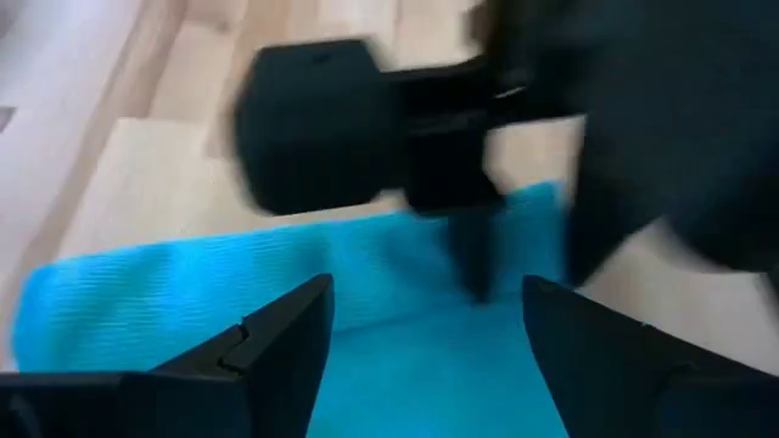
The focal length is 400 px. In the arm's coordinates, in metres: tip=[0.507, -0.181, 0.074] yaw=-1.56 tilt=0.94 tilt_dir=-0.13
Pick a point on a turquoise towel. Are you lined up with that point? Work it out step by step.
Turquoise towel: at (433, 375)
Spot straight below the gripper: (395, 345)
Error right in the picture: about 0.015 m
Error up in the picture: about -0.011 m
Picture right, in the arm's axes = (cos(yaw), sin(yaw)) = (cos(-1.56), sin(-1.56)) = (0.011, -1.000)
Picture up, in the arm's axes = (-sin(yaw), cos(yaw)) = (1.000, 0.011)
Move = error right * picture right + error up * picture up = 0.015 * (0.011, -1.000) + (-0.011) * (1.000, 0.011) = (-0.011, -0.015) m
New position = tip + move = (0.507, -0.181) + (-0.011, -0.015) = (0.496, -0.196) m
Length of the move = sqrt((-0.011)^2 + (-0.015)^2) = 0.019 m
Lined up (within 0.02 m)? 0.019 < 0.02, so yes
